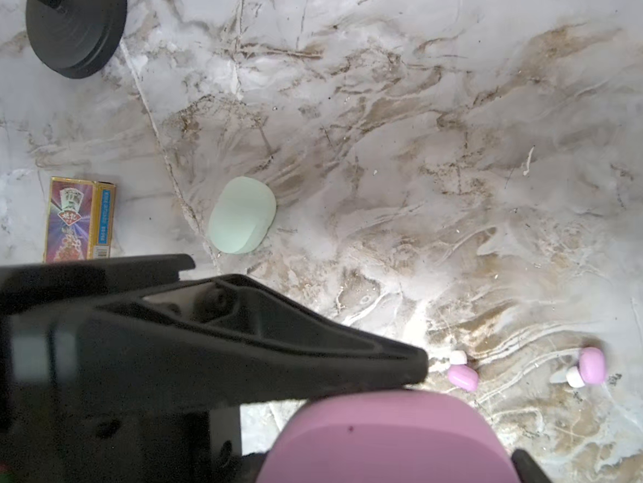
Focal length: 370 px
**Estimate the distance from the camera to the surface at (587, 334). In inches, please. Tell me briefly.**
Somewhere near 8.3 inches.

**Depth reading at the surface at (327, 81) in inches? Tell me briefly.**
Its depth is about 12.0 inches.

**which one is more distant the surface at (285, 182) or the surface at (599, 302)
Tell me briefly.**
It's the surface at (285, 182).

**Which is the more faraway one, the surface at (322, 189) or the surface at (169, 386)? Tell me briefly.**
It would be the surface at (322, 189).

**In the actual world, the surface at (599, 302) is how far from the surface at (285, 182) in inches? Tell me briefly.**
I get 9.8 inches.

